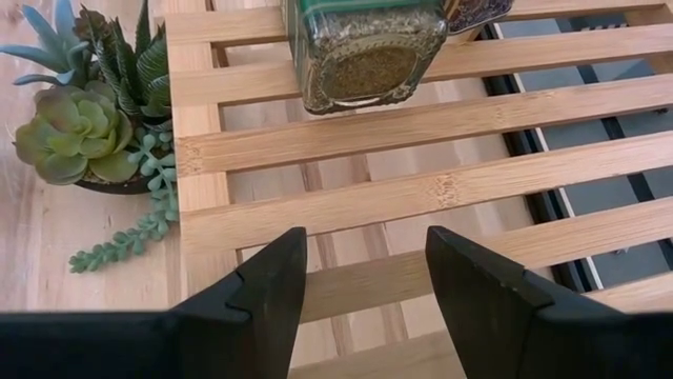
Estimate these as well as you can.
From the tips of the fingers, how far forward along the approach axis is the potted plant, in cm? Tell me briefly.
About 10.5cm.
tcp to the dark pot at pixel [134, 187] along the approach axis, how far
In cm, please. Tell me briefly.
Close to 11.8cm.
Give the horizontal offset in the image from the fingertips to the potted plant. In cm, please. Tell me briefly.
15.6cm to the left, roughly.
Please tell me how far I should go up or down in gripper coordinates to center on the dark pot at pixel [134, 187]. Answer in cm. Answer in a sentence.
It's 2.5cm down.
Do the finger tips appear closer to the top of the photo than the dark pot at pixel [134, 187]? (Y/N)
N.
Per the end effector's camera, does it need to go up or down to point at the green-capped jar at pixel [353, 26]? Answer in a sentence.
Move up in the image.
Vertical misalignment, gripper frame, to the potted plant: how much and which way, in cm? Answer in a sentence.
Offset is 1.0cm up.
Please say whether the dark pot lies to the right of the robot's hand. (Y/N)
N
